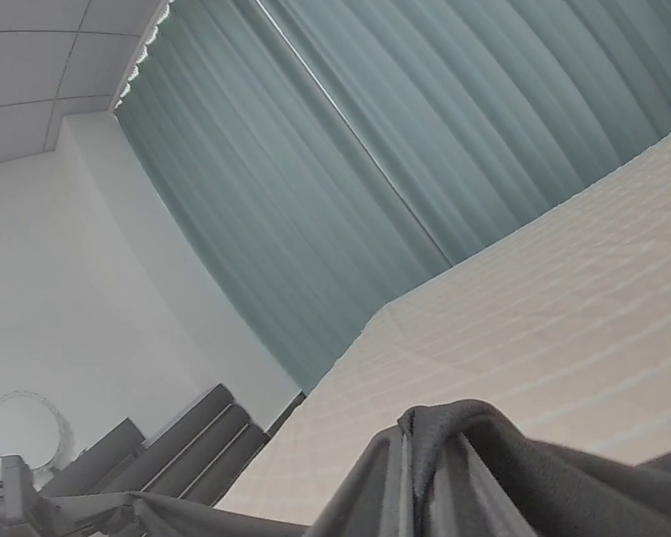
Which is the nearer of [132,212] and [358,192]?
[358,192]

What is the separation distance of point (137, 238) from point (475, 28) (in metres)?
2.54

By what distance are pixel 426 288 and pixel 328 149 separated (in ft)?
3.15

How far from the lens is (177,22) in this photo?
2.06 meters

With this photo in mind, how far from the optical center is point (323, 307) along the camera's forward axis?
2321 mm

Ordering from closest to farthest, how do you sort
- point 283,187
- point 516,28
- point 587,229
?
1. point 587,229
2. point 516,28
3. point 283,187

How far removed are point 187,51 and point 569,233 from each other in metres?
2.52

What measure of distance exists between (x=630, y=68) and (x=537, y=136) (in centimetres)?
53.8

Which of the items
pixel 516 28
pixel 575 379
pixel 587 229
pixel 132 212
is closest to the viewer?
pixel 575 379

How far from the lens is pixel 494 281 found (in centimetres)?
95.9

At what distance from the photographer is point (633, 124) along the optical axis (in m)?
1.10

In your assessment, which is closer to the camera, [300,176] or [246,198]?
[300,176]

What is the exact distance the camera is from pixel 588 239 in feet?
2.34

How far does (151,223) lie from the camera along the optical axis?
259.8 cm

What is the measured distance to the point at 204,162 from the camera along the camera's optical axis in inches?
93.20

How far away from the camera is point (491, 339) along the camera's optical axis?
673 mm

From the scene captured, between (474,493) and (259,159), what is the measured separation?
2243 millimetres

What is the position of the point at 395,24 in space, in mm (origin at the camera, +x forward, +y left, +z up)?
(1446, -248, 1176)

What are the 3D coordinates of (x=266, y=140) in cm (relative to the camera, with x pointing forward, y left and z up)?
(205.1, 43.3, 75.8)

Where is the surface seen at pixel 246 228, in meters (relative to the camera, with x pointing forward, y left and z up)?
(2.390, 0.606, 0.264)

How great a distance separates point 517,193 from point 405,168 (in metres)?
0.57

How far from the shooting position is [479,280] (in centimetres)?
105.0

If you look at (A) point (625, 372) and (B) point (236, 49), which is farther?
(B) point (236, 49)
